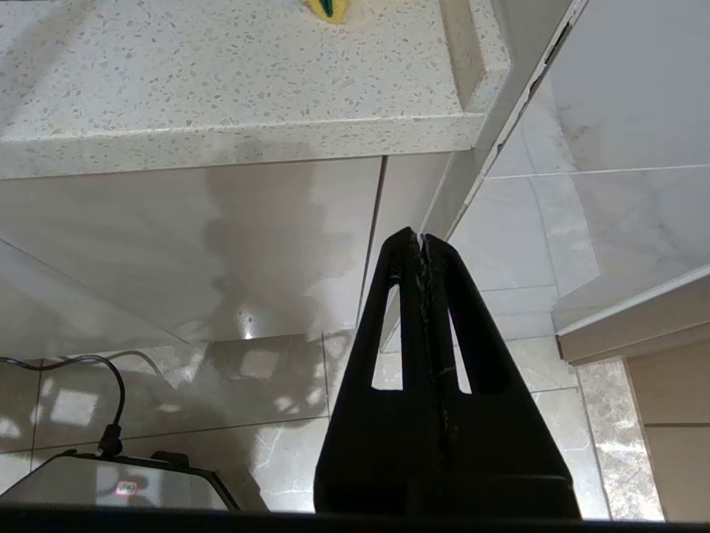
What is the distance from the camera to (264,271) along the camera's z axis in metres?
0.613

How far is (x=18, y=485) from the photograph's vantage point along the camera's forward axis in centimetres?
78.4

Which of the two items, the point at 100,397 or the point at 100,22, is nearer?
the point at 100,22

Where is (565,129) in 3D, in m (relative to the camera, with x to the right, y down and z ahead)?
(0.132, -0.086, 0.292)

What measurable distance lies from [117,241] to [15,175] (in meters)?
0.171

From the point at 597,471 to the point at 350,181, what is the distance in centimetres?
93.7

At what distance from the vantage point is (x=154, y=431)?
1.059m

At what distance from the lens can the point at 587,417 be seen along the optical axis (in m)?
1.006

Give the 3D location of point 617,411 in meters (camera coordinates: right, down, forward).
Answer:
(0.573, 0.316, 1.007)

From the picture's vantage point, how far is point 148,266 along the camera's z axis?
1.803 feet

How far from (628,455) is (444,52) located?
1.026 m

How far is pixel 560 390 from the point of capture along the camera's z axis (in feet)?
3.338

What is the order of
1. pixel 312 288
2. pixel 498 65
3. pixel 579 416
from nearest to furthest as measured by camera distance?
pixel 498 65 → pixel 312 288 → pixel 579 416

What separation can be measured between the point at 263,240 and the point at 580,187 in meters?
0.315

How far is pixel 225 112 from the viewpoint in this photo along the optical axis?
0.932 feet

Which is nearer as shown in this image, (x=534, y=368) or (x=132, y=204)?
(x=132, y=204)

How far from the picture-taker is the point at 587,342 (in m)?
0.947

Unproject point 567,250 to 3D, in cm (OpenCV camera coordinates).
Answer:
(24.0, -1.8, 52.8)

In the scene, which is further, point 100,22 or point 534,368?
point 534,368

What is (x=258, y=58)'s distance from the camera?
0.298 m

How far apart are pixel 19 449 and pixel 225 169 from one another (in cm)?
105.8

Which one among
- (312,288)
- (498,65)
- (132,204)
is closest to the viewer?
(498,65)

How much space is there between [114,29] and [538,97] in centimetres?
26.0
